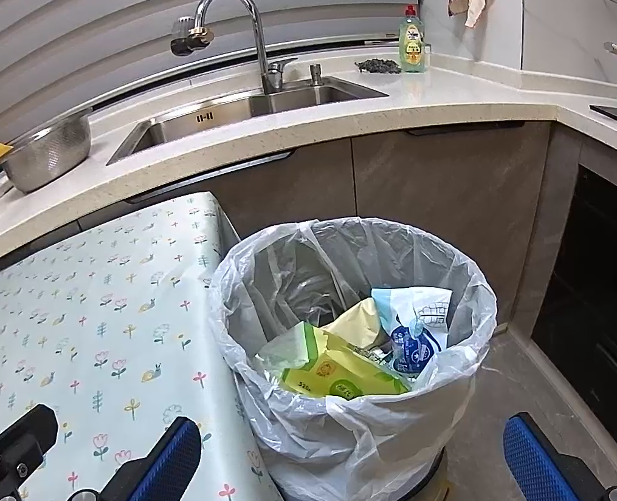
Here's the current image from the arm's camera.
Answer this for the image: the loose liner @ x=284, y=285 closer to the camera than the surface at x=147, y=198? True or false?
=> True.
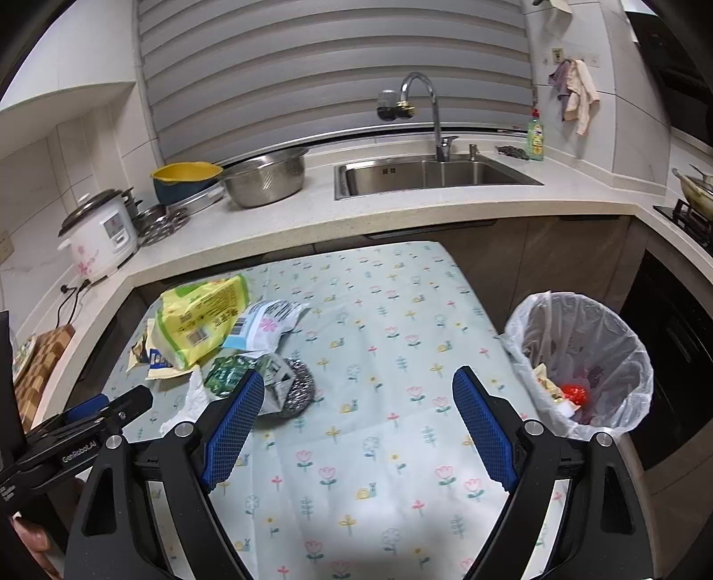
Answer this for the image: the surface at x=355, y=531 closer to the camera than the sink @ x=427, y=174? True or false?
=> True.
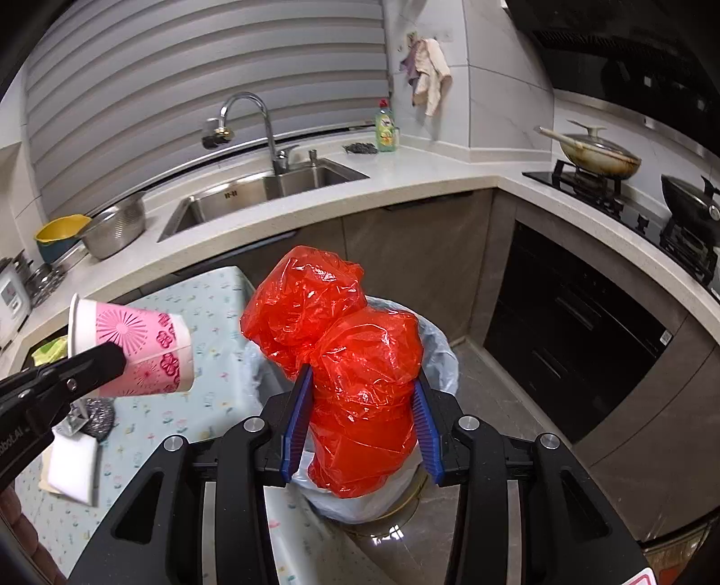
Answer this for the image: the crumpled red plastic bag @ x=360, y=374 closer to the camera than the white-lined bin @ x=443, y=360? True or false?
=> True.
